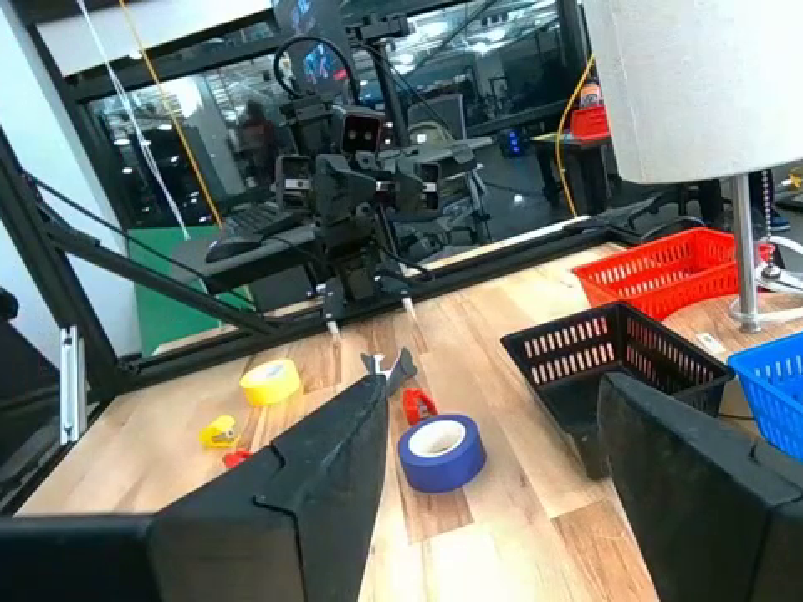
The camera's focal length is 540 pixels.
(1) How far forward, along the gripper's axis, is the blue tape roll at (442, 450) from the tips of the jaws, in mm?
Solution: 231mm
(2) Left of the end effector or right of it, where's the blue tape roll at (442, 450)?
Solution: left
